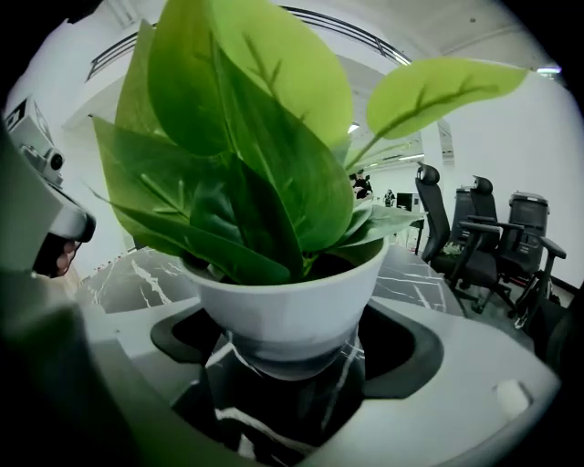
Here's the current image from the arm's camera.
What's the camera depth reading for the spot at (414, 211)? The depth at the spot at (414, 211) is 226 centimeters.
